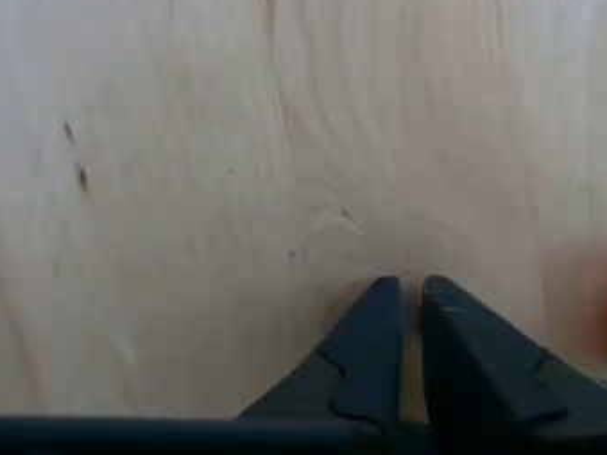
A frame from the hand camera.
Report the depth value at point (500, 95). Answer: 0.103m
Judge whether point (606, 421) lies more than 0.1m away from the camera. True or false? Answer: False
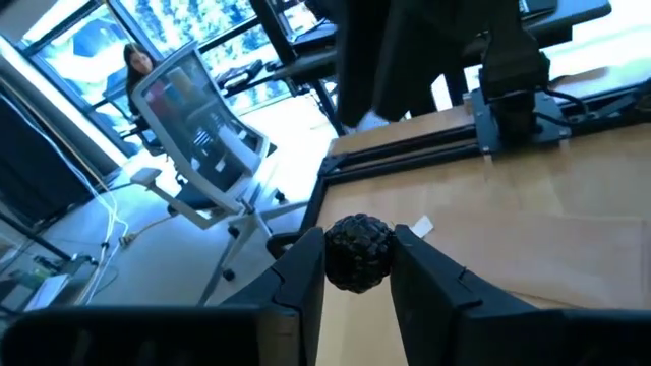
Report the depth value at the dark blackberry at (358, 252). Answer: 0.101m
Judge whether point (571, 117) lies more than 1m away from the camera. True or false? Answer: False
